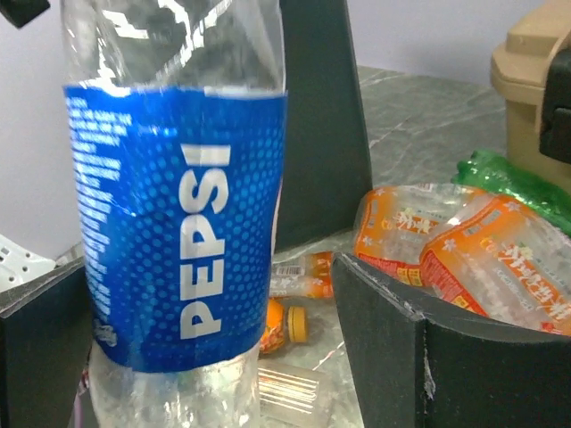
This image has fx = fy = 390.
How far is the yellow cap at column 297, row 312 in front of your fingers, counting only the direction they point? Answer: 11.4cm.
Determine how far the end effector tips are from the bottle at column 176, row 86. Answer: 8.3cm.
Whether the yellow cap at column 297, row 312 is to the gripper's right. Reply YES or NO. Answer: YES.
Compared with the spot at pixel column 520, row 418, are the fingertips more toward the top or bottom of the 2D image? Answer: Top.
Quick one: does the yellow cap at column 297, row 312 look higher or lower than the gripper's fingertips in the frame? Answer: Lower.
